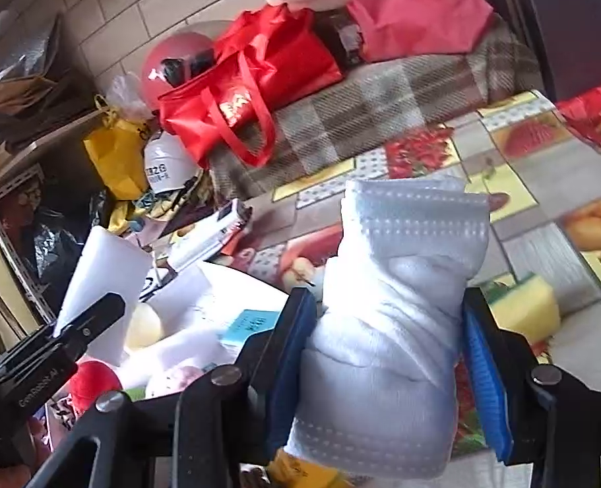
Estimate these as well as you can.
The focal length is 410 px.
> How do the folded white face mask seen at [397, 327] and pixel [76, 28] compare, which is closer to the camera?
The folded white face mask seen at [397, 327].
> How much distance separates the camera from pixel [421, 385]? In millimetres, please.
About 88mm.
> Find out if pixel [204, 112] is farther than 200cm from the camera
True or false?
False
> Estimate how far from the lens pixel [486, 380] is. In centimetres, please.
7.9cm or so.
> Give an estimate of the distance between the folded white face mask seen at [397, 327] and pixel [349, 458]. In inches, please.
Estimated: 1.4in.
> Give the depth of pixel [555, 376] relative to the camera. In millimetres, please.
Looks like 69mm.
